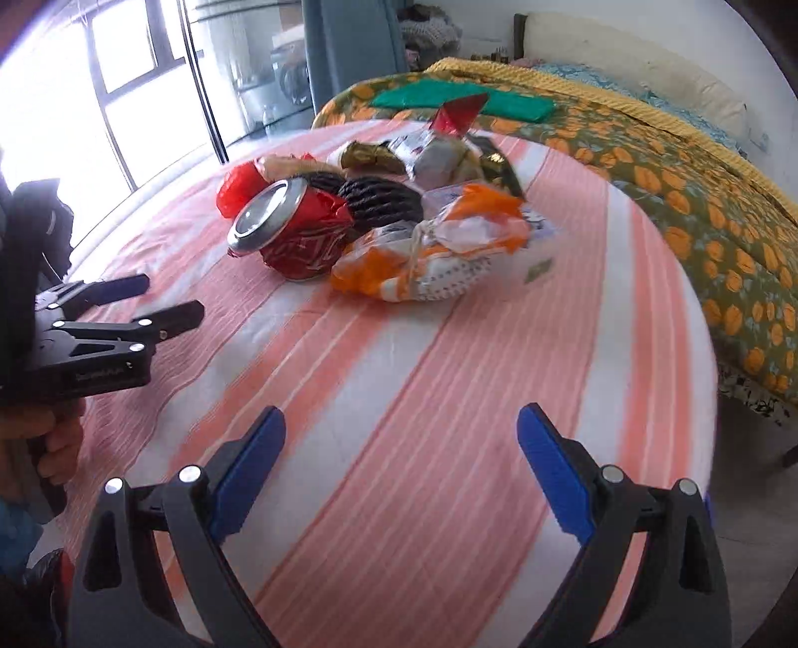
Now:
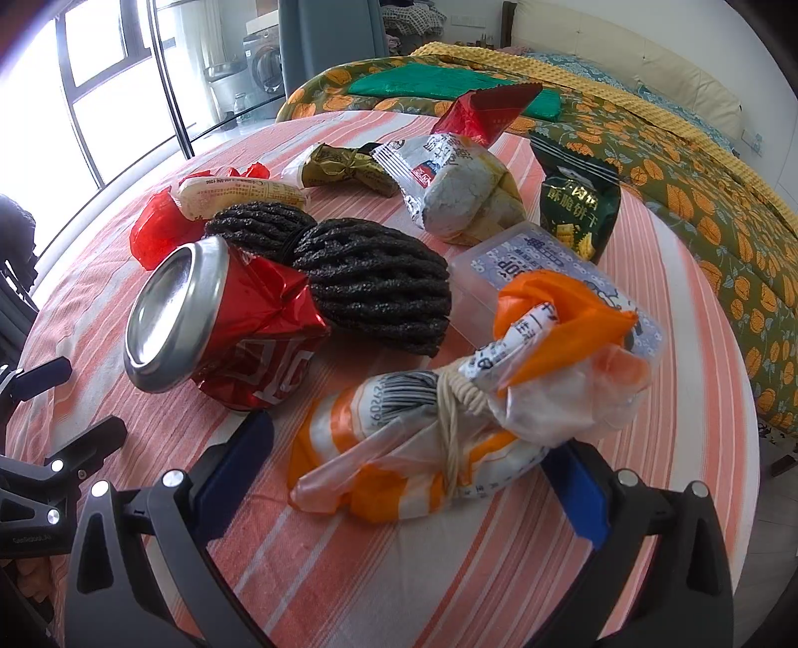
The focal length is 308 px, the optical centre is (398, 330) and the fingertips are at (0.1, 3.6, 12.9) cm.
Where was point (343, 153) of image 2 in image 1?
[369, 147]
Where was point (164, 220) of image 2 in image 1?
[246, 181]
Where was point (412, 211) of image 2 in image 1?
[409, 174]
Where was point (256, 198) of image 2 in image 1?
[312, 170]
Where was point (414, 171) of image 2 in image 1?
[412, 152]
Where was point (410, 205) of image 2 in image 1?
[409, 172]
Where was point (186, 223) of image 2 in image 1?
[263, 183]
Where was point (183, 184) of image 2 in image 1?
[261, 159]
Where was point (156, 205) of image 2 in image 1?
[239, 172]
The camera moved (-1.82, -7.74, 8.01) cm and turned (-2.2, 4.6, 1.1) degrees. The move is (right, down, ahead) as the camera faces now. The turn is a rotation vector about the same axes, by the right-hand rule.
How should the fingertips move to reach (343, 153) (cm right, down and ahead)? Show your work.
Match in image 1: (369, 147)
Lens distortion: too large to triangulate
Estimated depth ≈ 19.4 cm
Right of the camera ≈ -4.0 cm
Down from the camera ≈ -12.8 cm
From the fingertips = (right, down, depth) − fingertips = (-4.0, -12.8, 19.4) − (0.1, 3.6, 12.9) = (-4.1, -16.4, 6.5) cm
If I closed now, would that point be between the fingertips? no
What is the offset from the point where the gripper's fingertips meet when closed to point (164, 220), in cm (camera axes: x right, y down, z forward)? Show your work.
Match in image 1: (246, 181)
Lens distortion: too large to triangulate
Estimated depth ≈ 14.8 cm
Right of the camera ≈ -15.3 cm
Down from the camera ≈ -7.2 cm
From the fingertips = (right, down, depth) − fingertips = (-15.3, -7.2, 14.8) − (0.1, 3.6, 12.9) = (-15.4, -10.8, 1.9) cm
If I closed now, would that point be between the fingertips? no
